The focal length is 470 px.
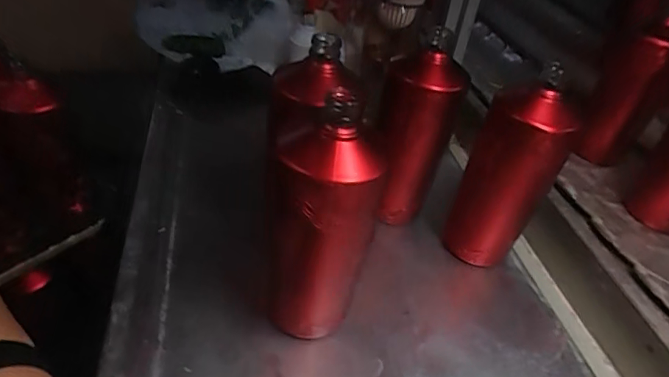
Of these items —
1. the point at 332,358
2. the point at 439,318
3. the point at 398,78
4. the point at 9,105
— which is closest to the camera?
the point at 332,358

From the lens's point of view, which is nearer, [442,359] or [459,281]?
[442,359]

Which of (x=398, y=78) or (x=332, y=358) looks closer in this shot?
(x=332, y=358)

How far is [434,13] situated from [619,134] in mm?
333

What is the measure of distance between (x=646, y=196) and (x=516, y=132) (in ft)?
0.939

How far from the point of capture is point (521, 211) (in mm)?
478

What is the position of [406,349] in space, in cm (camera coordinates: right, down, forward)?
(6.4, 14.4, 41.8)

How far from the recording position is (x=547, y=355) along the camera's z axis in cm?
44.1

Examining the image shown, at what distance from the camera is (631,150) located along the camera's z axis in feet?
2.296

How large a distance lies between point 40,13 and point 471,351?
120.7cm

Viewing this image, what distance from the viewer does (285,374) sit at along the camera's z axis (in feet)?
1.243

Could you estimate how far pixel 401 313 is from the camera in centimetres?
44.7

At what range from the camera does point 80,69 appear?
3.625 feet

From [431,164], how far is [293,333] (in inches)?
9.78

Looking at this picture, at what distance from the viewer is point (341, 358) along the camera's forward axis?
15.62 inches

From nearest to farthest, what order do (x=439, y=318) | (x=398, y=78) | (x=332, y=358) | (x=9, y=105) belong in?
(x=332, y=358)
(x=439, y=318)
(x=398, y=78)
(x=9, y=105)

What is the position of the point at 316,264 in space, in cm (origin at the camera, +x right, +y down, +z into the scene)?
(-1.4, 6.0, 36.8)

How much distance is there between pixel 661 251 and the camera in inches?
21.79

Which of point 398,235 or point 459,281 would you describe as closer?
point 459,281

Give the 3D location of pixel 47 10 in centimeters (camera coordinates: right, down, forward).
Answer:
(-67.2, -41.7, 109.0)

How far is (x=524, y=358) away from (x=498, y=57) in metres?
0.779

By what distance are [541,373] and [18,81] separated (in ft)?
2.075

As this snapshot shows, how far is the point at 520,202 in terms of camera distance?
46.8cm
